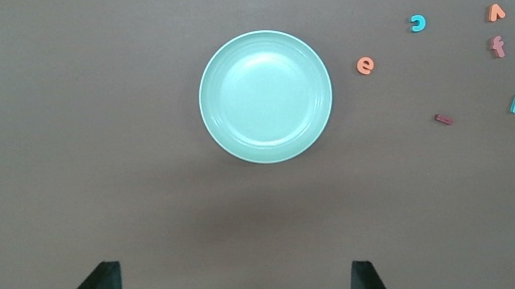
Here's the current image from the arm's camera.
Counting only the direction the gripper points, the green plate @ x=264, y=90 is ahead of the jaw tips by 43.9 cm.
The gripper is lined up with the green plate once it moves 1.3 cm right and 7.3 cm up.
